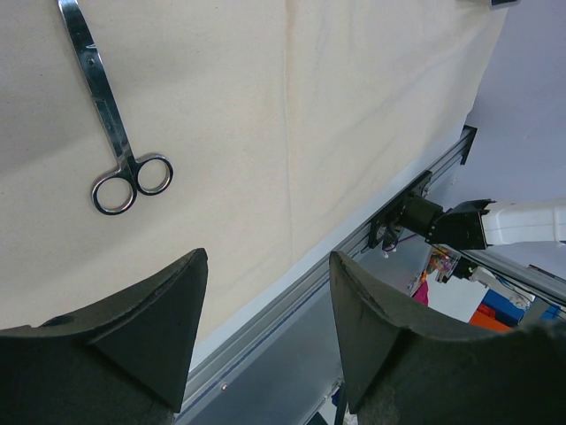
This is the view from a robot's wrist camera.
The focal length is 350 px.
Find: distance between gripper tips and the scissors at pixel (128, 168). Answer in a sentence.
Measured at the fingertips, my distance to the scissors at pixel (128, 168) is 11.5 centimeters.
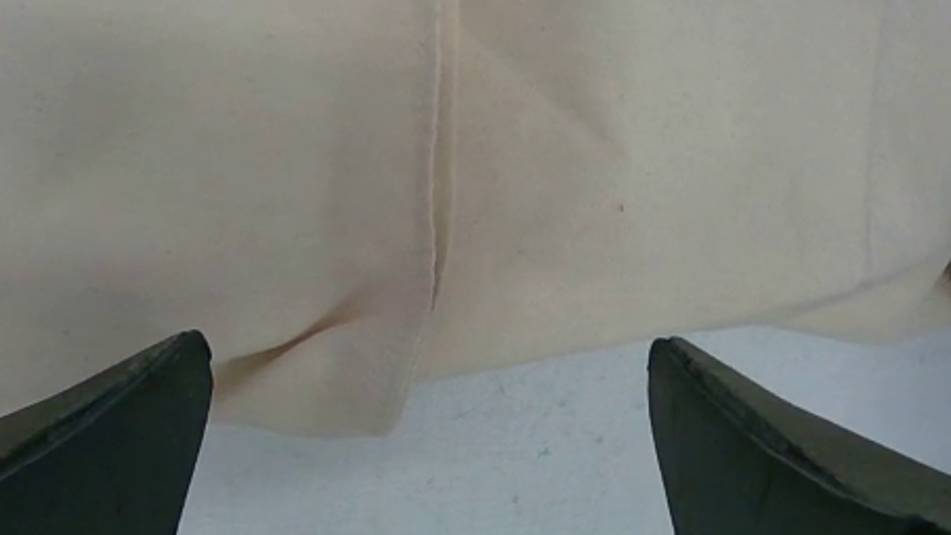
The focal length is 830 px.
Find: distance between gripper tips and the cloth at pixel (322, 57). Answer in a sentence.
Measured at the fingertips, my distance to the cloth at pixel (322, 57) is 11.4 centimeters.
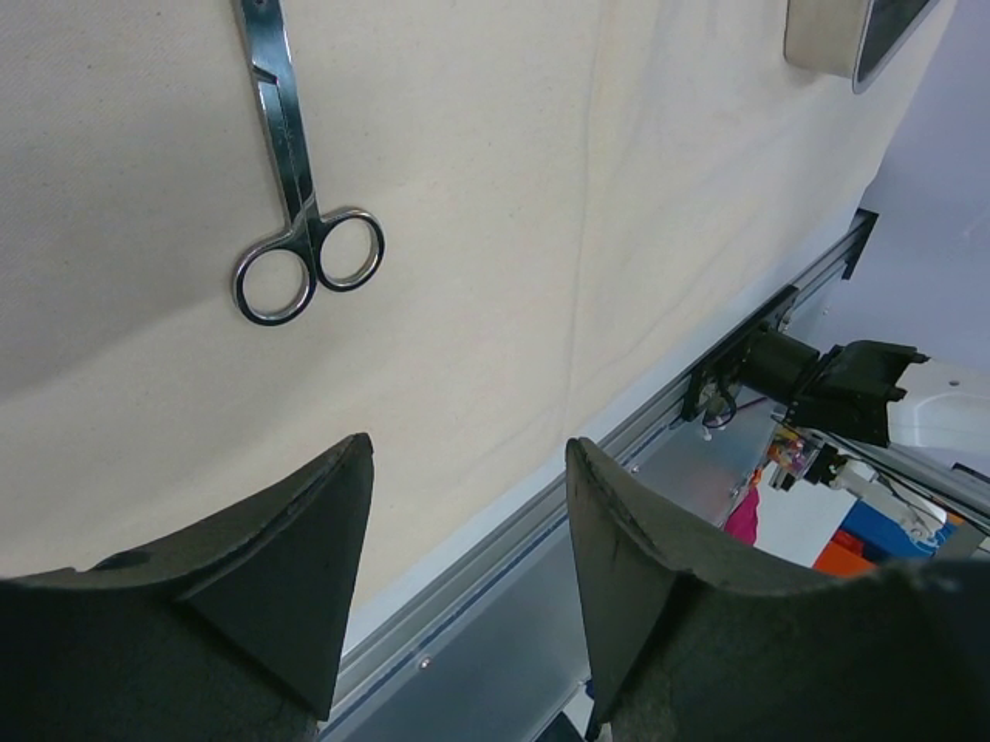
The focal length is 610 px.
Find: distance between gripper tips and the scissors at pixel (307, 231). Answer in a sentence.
Measured at the fingertips, my distance to the scissors at pixel (307, 231) is 8.5 centimeters.
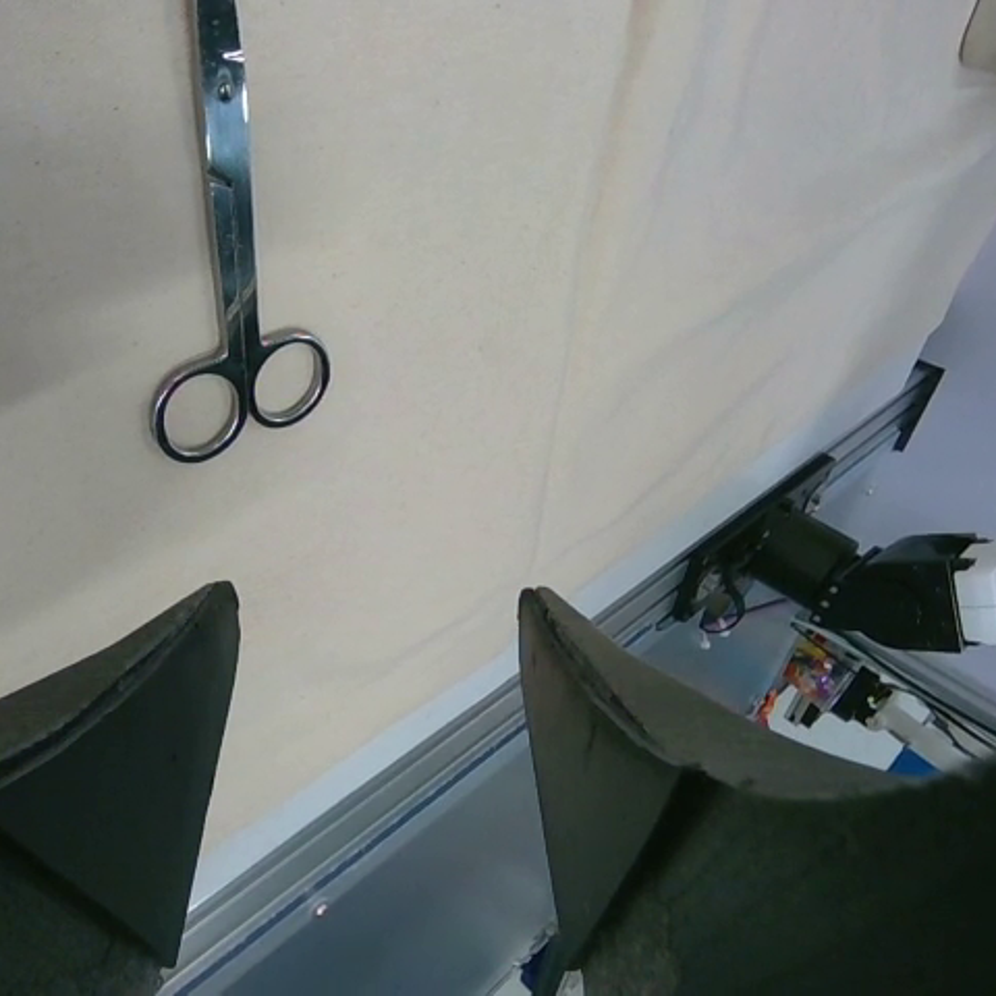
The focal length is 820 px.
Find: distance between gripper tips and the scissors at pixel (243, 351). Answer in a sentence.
Measured at the fingertips, my distance to the scissors at pixel (243, 351) is 8.7 centimeters.
